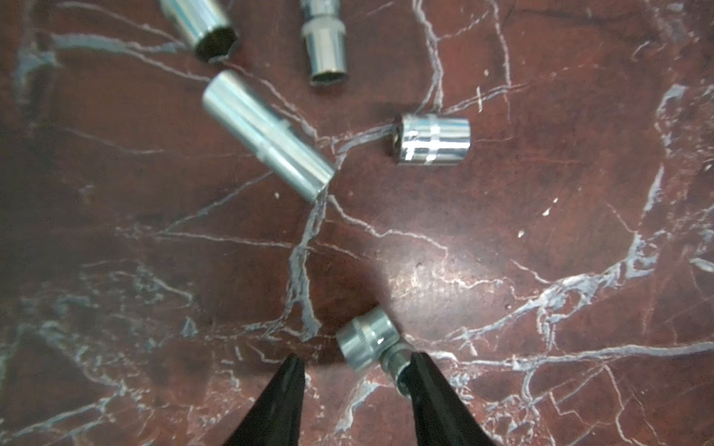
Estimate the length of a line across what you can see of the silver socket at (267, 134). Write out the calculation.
Real size ≈ 1.5 cm
Edge pixels: (252, 151), (283, 118)
Size in the image = √((283 − 252)² + (151 − 118)²) = 45 px
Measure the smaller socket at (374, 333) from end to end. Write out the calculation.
Real size ≈ 2.4 cm
Edge pixels: (343, 354), (392, 322)
Size in the image = √((392 − 343)² + (354 − 322)²) = 59 px
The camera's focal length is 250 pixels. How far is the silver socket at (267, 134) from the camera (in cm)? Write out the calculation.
Depth = focal length × real size ÷ size in the image = 250 × 1.5 ÷ 45 = 8.3 cm
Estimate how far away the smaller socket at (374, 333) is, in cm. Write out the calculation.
Depth = focal length × real size ÷ size in the image = 250 × 2.4 ÷ 59 = 10.2 cm
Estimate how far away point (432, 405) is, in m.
0.069
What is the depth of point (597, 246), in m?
0.125
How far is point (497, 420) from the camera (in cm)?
13.6
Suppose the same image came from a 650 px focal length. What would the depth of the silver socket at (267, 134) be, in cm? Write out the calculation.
Depth = focal length × real size ÷ size in the image = 650 × 1.5 ÷ 45 = 21.7 cm
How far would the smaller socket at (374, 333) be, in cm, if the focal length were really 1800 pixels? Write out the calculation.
Depth = focal length × real size ÷ size in the image = 1800 × 2.4 ÷ 59 = 73.2 cm
